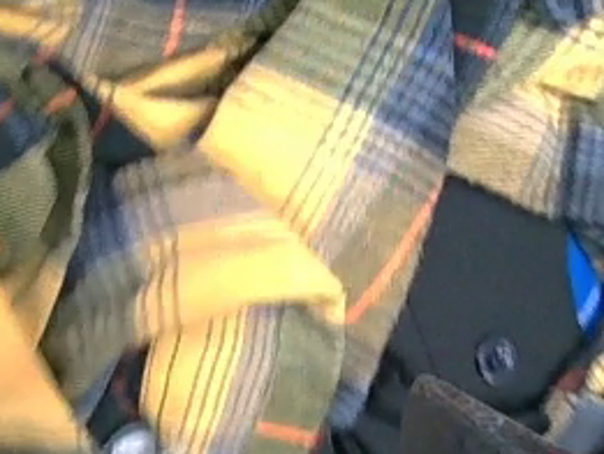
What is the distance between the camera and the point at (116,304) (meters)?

0.18 m.

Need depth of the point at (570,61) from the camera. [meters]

0.20 m.

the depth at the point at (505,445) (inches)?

4 in.

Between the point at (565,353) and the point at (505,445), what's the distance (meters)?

0.15 m.

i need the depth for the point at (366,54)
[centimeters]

19 cm.

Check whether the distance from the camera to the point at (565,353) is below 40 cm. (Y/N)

Y.

